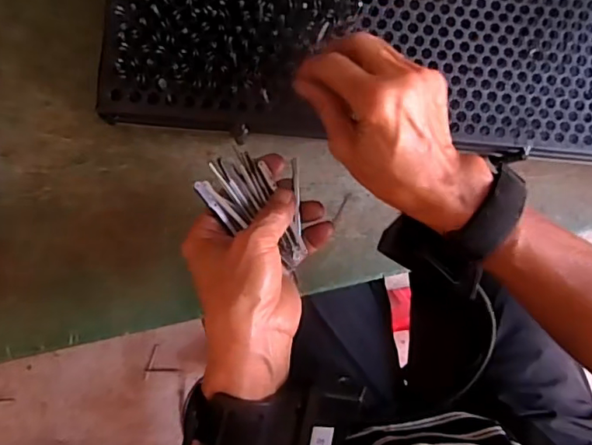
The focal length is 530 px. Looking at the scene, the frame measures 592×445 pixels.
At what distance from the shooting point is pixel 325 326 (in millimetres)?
479

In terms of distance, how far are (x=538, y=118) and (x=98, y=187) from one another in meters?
0.34

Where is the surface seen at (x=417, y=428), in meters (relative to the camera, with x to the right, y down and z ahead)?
(0.102, 0.167, 0.436)

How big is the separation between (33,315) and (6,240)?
0.06 metres

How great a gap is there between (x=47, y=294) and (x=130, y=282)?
0.06 metres

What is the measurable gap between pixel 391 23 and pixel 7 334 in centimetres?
36.3

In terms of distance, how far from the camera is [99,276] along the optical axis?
16.39 inches

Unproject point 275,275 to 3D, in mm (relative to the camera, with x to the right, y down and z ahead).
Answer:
(-10, 29, 307)

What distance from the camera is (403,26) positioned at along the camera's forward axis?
37.2 cm

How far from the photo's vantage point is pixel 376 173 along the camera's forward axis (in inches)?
12.00

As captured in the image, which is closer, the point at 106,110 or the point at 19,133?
the point at 106,110

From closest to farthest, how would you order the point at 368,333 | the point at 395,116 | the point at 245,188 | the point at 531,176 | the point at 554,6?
the point at 395,116 < the point at 245,188 < the point at 554,6 < the point at 531,176 < the point at 368,333

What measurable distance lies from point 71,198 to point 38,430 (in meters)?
0.71

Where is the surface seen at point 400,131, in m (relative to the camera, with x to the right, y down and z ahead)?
(0.059, -0.051, 0.284)

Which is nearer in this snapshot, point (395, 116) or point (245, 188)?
point (395, 116)

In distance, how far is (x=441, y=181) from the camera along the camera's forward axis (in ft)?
1.00

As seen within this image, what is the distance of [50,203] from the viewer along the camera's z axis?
0.42 m

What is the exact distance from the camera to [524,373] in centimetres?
46.1

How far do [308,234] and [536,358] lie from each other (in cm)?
25.9

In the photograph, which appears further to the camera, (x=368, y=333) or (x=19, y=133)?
(x=368, y=333)

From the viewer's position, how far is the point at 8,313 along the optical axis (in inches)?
16.32

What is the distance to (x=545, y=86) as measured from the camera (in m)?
0.38

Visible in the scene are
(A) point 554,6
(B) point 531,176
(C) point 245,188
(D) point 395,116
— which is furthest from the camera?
(B) point 531,176
